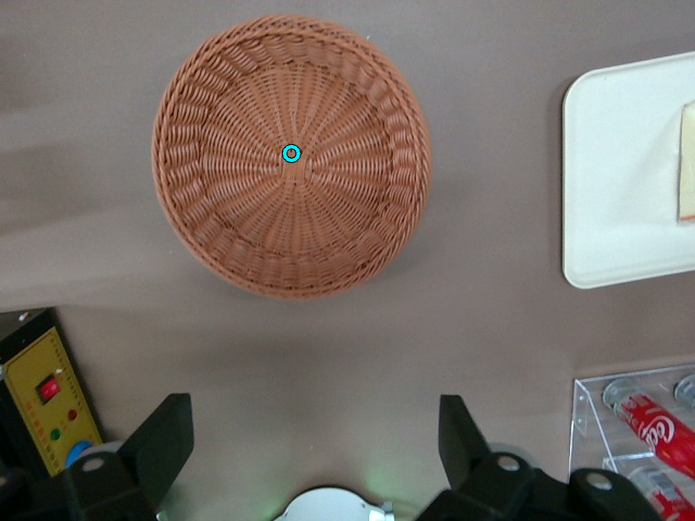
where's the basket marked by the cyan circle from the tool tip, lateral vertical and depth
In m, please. Left by 0.052 meters, up by 0.126 meters, forward by 0.338 meters
